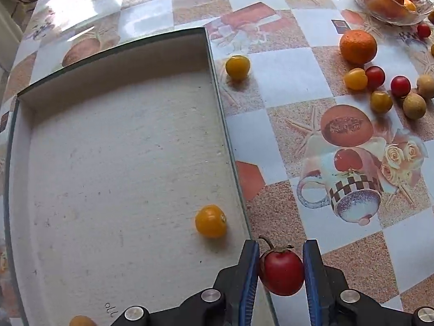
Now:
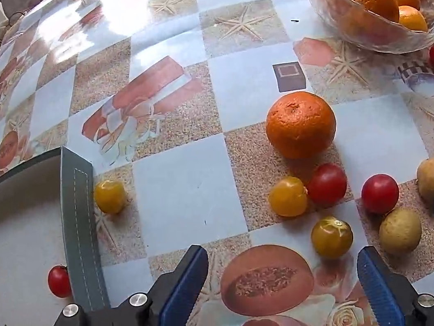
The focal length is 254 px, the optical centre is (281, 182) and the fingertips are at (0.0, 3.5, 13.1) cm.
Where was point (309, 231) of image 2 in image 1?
[367, 100]
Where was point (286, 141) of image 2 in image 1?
[354, 51]
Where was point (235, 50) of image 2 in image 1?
[307, 8]
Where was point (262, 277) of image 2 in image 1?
[345, 122]
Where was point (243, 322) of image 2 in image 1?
[336, 151]
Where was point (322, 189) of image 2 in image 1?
[372, 78]
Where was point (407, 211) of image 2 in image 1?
[416, 95]
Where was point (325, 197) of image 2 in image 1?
[374, 83]
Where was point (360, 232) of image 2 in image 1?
[393, 105]
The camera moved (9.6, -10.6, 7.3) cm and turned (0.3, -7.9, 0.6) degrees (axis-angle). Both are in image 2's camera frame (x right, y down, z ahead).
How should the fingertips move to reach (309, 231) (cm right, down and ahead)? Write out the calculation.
In image 1: (367, 100)
Lens distortion: too large to triangulate
Estimated depth ≈ 14.2 cm
Right of the camera = (x - centre x) × depth / focal length = (309 - 281) × 14.2 / 254 = 1.6 cm
Down from the camera = (y - centre y) × depth / focal length = (231 - 182) × 14.2 / 254 = 2.7 cm
Offset = (right, down, depth) - fingertips = (1.6, 2.7, 14.2) - (0.0, 3.5, 13.1) = (1.6, -0.8, 1.1) cm
Would closing now pinch that exact spot? maybe
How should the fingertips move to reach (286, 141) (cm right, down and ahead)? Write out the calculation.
In image 1: (354, 51)
Lens distortion: too large to triangulate
Estimated depth ≈ 12.7 cm
Right of the camera = (x - centre x) × depth / focal length = (286 - 281) × 12.7 / 254 = 0.2 cm
Down from the camera = (y - centre y) × depth / focal length = (141 - 182) × 12.7 / 254 = -2.0 cm
Offset = (right, down, depth) - fingertips = (0.2, -2.0, 12.7) - (0.0, 3.5, 13.1) = (0.2, -5.5, -0.4) cm
Would closing now pinch that exact spot? no
